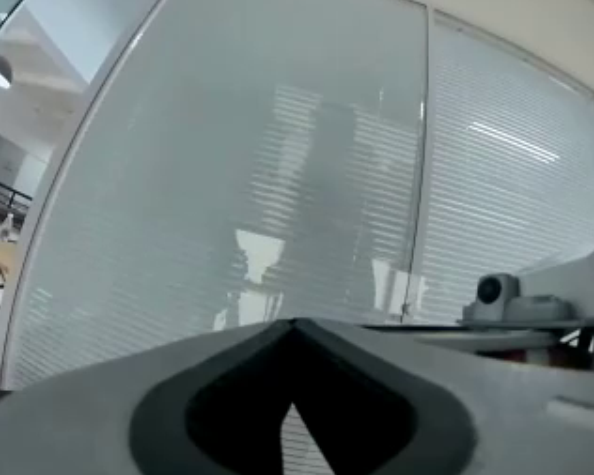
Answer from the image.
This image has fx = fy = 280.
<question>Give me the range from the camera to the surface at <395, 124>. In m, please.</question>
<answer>About 0.839 m from the camera.</answer>
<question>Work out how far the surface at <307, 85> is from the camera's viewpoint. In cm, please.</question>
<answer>Depth: 82.5 cm.</answer>
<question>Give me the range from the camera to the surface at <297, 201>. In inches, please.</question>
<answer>Around 30.6 in.</answer>
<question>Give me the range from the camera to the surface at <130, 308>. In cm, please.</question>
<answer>The camera is 70.0 cm from the surface at <130, 308>.</answer>
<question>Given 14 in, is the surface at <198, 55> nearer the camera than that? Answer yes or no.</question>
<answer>no</answer>
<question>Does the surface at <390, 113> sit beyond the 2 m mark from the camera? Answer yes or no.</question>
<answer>no</answer>
